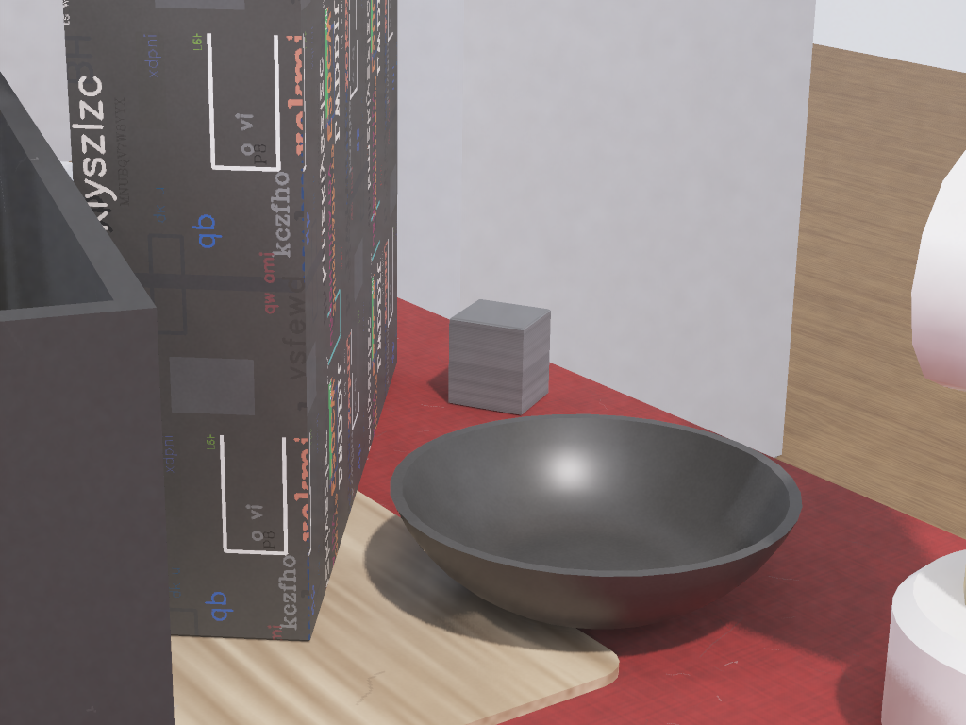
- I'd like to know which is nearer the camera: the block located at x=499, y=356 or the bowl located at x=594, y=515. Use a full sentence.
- In the comparison between the block located at x=499, y=356 and the bowl located at x=594, y=515, the closer to the camera is the bowl.
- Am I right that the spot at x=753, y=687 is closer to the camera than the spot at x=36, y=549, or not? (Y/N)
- N
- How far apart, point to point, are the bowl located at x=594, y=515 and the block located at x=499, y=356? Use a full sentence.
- As the crow flies, the bowl located at x=594, y=515 to the block located at x=499, y=356 is 102 millimetres.
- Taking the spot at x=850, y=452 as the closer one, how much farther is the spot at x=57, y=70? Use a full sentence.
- Compared with the spot at x=850, y=452, the spot at x=57, y=70 is farther from the lens by 1580 millimetres.
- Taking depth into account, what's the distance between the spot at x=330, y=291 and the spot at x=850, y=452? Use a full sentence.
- The 3D distance between the spot at x=330, y=291 and the spot at x=850, y=452 comes to 2336 millimetres.
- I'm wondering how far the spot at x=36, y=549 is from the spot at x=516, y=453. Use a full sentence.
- A straight line from the spot at x=516, y=453 to the spot at x=36, y=549 would be 223 millimetres long.
